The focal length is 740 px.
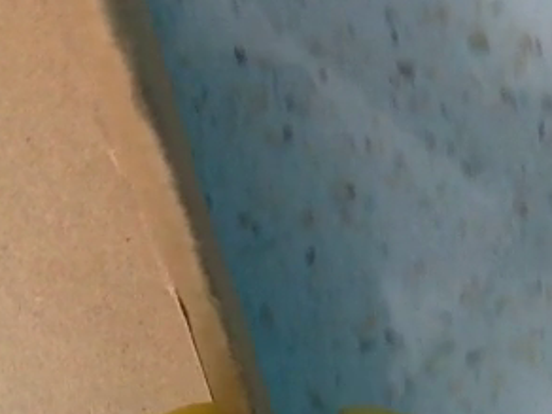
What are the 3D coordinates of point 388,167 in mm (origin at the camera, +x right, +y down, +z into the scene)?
(19, -7, 124)

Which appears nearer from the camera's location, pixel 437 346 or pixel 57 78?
pixel 57 78

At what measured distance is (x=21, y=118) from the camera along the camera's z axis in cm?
10.2

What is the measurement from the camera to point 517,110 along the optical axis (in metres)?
0.12

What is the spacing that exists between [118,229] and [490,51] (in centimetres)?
6.7

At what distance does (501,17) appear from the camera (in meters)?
0.12

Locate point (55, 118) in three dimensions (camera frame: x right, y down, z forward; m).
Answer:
(-0.031, -0.012, 0.102)

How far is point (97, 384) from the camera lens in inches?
4.29

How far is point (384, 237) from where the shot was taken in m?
0.12

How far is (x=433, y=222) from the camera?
12.5 centimetres

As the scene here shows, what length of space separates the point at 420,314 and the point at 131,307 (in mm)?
50

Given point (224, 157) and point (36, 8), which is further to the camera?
point (224, 157)

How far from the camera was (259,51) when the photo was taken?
12.0 cm

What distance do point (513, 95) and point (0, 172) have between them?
0.08m

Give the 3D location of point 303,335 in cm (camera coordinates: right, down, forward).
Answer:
(0.5, 2.2, 12.6)

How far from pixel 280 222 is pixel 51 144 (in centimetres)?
4.0

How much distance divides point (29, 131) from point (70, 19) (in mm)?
17

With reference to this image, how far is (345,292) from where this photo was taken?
0.413 ft

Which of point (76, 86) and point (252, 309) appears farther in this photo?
point (252, 309)

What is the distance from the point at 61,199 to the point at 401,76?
58mm

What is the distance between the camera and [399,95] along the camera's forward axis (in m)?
0.12
